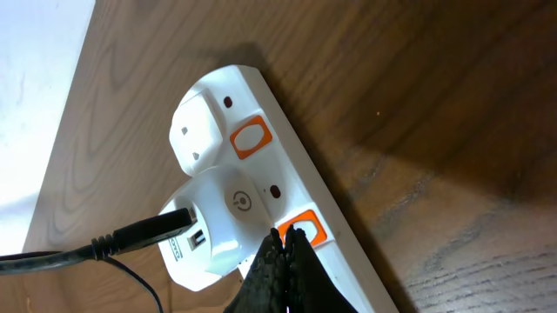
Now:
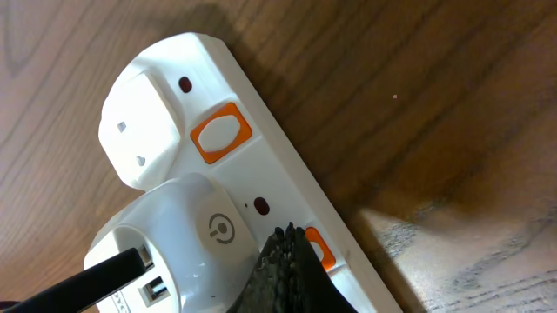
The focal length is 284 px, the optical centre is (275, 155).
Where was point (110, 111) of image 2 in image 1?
[177, 120]
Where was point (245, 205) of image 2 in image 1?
[264, 190]
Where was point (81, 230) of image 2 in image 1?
[152, 211]
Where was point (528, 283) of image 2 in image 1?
[479, 266]
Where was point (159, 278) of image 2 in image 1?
[200, 231]
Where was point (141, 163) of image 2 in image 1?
[196, 158]
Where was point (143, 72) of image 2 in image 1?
[200, 93]
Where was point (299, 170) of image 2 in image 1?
[306, 168]
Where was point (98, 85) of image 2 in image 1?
[171, 100]
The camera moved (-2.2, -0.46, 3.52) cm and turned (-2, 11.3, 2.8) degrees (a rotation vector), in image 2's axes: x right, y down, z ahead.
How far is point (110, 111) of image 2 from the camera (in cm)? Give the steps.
In image 1: (177, 120)
Lens distortion: small
Without the rotation = (177, 120) rotated by (2, -11.3, -2.8) degrees = (106, 113)
Shift in x = 106 - 110 = -4 px, too small to triangulate
Estimated depth ~ 12.7 cm
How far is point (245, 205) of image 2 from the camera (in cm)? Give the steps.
In image 1: (264, 190)
Lens distortion: small
Without the rotation = (264, 190) rotated by (2, -11.3, -2.8) degrees = (208, 183)
Shift in x = 208 - 245 = -37 px
Pixels from centre = 208 - 275 = -67 px
Depth = (focal length * move right - pixels from centre * move ahead) / shift = (284 * (-2.2) - (-67) * 3.52) / (-37) = (-624.8 - (-235.84)) / (-37) = -388.96 / (-37) = 10.5 cm
